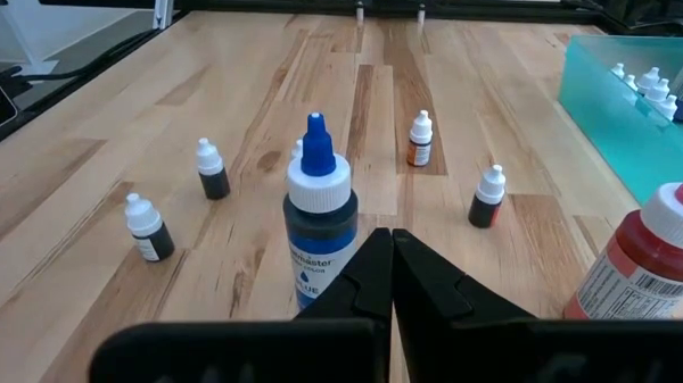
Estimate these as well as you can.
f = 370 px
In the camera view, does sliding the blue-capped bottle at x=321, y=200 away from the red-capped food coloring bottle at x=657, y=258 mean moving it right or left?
Left.
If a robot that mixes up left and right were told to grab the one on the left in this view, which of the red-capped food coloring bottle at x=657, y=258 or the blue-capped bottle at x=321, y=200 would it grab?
The red-capped food coloring bottle.
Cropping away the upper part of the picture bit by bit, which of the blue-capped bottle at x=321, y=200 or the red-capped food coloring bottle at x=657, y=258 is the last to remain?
The red-capped food coloring bottle.
